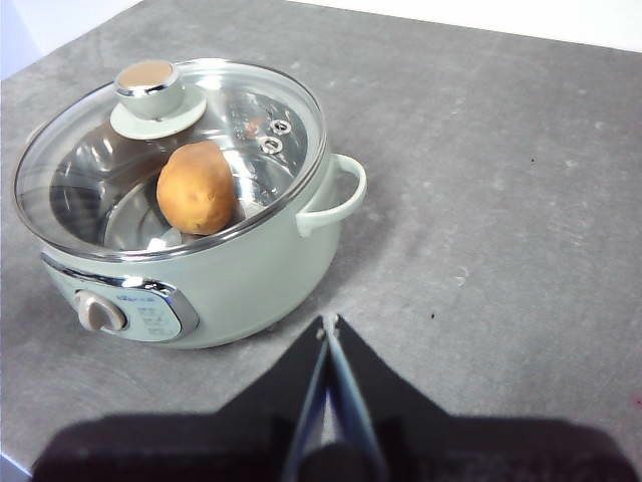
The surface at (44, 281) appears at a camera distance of 45.1 centimeters.
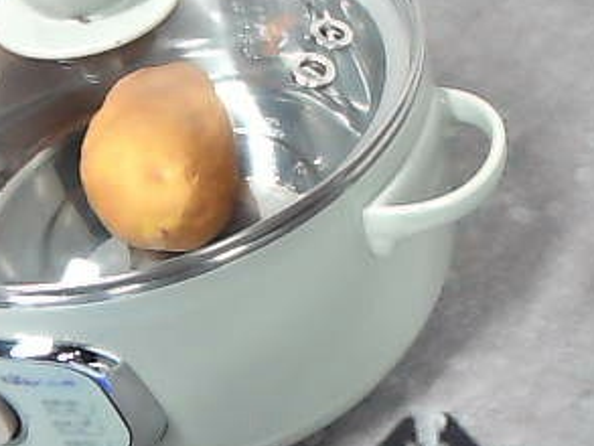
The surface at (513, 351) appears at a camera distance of 40.6 centimeters.
